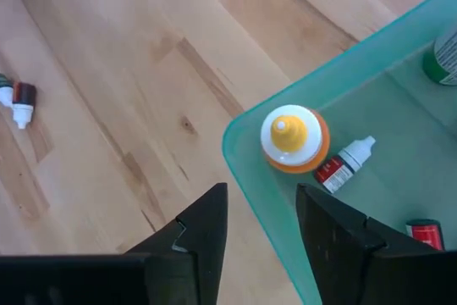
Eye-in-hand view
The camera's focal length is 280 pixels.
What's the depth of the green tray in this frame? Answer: 19.0 cm
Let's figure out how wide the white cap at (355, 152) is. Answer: 1.5 cm
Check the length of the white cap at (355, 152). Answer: 2.5 cm
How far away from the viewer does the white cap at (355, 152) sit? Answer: 18.9 cm
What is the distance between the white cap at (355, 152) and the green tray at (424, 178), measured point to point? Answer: 5.2 cm
